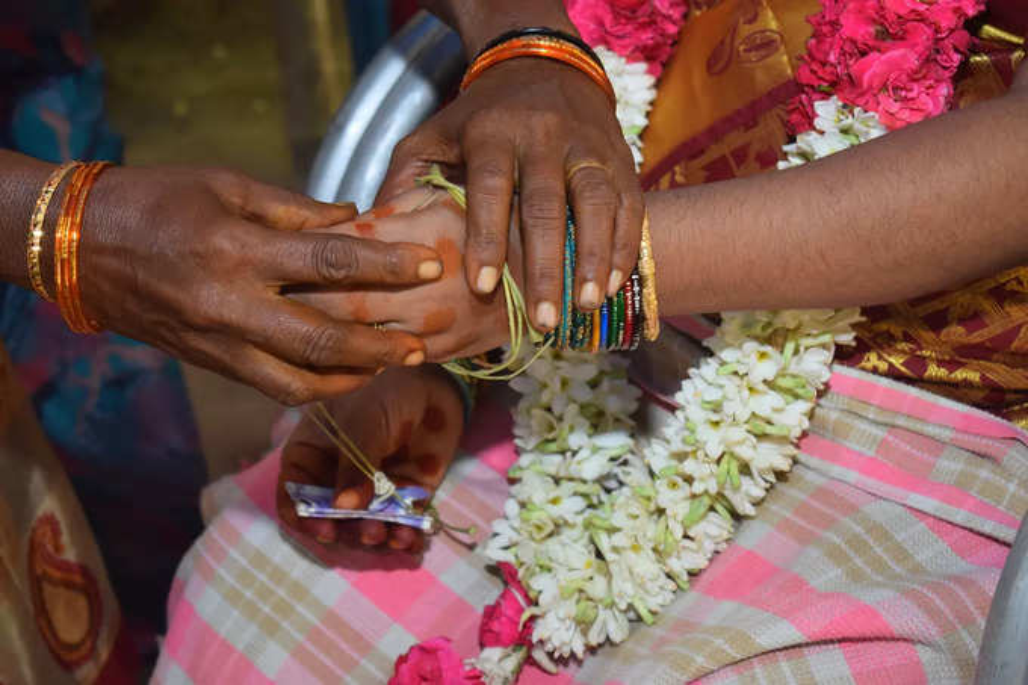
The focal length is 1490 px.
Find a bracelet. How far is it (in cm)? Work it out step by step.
Location: (71, 248)
Edges: (68, 327), (79, 167)
Span in the image = sqrt((79 - 68)^2 + (327 - 167)^2) = 160 px
Physical span: about 6.7 cm
Depth = focal length * physical span / span in the image = 1490 * 6.7 / 160 = 62.4 cm
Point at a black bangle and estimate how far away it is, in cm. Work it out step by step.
Location: (544, 35)
Edges: (489, 41), (599, 56)
Span in the image = sqrt((599 - 489)^2 + (56 - 41)^2) = 111 px
Physical span: about 5.3 cm
Depth = focal length * physical span / span in the image = 1490 * 5.3 / 111 = 71.1 cm
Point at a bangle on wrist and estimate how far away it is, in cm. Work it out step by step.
Location: (41, 227)
Edges: (32, 288), (58, 167)
Span in the image = sqrt((58 - 32)^2 + (288 - 167)^2) = 124 px
Physical span: about 5.2 cm
Depth = focal length * physical span / span in the image = 1490 * 5.2 / 124 = 62.5 cm
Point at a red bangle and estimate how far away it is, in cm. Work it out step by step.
Location: (540, 52)
Edges: (475, 58), (605, 71)
Span in the image = sqrt((605 - 475)^2 + (71 - 58)^2) = 131 px
Physical span: about 6.2 cm
Depth = focal length * physical span / span in the image = 1490 * 6.2 / 131 = 70.5 cm
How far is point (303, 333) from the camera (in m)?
0.607
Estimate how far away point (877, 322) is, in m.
0.683
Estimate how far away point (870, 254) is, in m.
0.616
